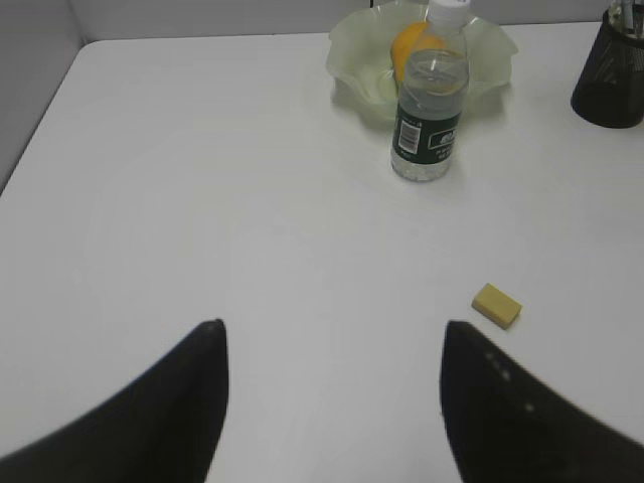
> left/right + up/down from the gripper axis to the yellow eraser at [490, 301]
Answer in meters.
right by 0.126 meters, down by 0.117 meters
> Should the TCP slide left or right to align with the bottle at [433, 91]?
right
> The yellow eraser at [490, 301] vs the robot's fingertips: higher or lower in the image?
higher
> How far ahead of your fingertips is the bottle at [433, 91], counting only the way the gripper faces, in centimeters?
32.8 centimeters
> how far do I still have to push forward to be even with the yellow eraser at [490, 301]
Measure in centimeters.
23.8 centimeters
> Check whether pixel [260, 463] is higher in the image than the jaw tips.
no
